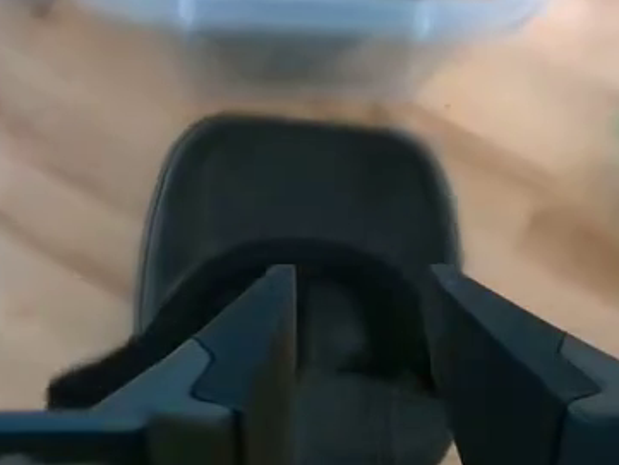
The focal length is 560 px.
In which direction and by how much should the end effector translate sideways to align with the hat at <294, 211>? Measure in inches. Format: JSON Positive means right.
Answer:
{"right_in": -1.0}
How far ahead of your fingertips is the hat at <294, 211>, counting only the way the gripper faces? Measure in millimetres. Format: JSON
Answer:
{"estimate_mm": 180}
